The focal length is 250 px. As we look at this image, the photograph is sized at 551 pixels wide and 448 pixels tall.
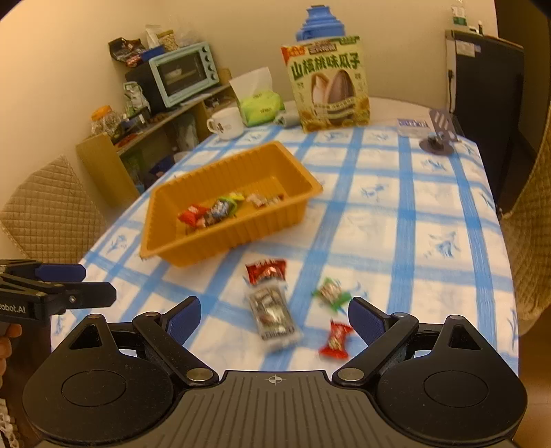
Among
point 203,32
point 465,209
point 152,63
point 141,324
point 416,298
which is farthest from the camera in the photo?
point 203,32

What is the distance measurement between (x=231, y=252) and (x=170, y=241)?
4.70 inches

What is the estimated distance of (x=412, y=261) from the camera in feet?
0.995

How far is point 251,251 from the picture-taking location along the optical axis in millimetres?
378

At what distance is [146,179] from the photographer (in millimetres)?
1260

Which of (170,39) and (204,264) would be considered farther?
(170,39)

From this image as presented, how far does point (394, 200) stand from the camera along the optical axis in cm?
39.0

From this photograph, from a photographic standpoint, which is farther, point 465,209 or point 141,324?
point 465,209

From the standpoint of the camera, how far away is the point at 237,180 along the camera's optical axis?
500mm

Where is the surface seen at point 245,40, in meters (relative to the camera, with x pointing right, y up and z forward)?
(-0.169, 1.105, 1.123)

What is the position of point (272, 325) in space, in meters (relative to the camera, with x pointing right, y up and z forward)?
(-0.003, -0.093, 0.265)

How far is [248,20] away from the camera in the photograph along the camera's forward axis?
3.329ft

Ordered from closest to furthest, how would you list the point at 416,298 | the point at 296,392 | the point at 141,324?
1. the point at 296,392
2. the point at 141,324
3. the point at 416,298

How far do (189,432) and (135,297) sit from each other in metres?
0.388

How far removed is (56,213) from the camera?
0.797 metres

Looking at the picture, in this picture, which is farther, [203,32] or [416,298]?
[203,32]

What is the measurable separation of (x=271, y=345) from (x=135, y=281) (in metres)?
0.273

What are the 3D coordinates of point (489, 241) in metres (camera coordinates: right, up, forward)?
(0.319, -0.004, 0.284)

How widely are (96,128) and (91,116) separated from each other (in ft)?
0.487

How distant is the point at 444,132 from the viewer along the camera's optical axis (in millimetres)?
430

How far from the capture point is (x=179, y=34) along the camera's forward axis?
1.035 metres

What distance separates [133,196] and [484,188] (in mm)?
1235

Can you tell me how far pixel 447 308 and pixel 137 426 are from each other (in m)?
0.312
